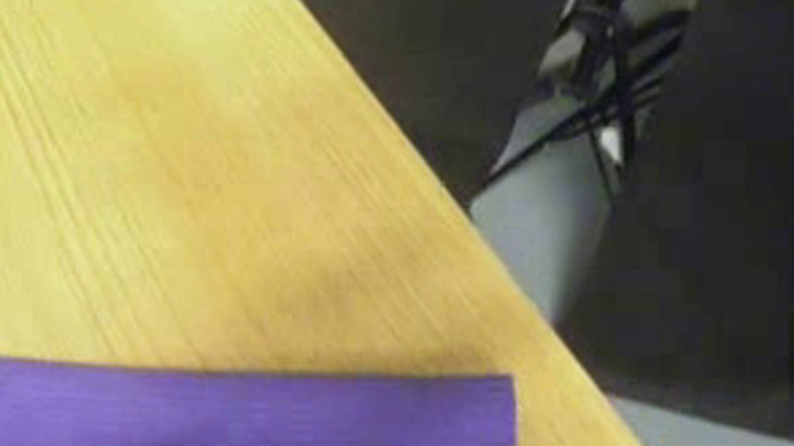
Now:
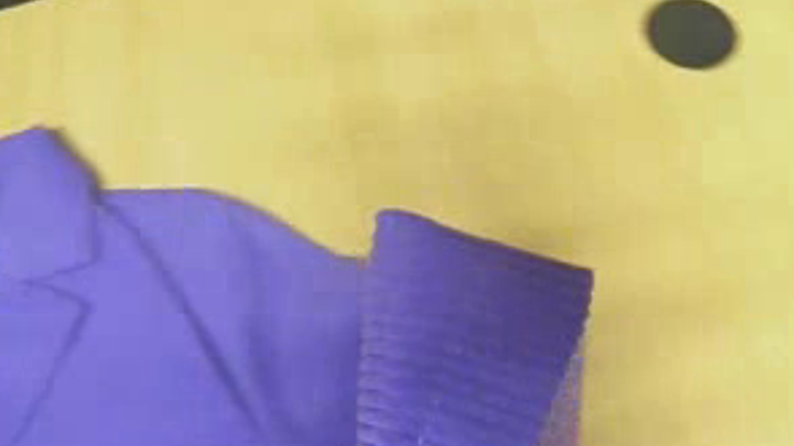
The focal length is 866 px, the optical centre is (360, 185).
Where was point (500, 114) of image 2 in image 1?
out of view
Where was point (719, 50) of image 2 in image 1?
out of view
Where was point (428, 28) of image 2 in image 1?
out of view
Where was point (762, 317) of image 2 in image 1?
out of view
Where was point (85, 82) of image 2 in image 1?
out of view
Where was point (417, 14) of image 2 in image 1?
out of view
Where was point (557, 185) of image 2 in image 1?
out of view
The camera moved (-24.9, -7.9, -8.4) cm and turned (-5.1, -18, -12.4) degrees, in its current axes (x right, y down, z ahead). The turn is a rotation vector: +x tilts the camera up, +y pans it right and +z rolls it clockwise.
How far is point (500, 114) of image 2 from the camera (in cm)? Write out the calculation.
Same point in image 1: out of view, so can't triangulate
Depth ~ 44.9 cm
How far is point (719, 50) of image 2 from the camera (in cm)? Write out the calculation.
Same point in image 1: out of view, so can't triangulate
Depth ~ 45.2 cm
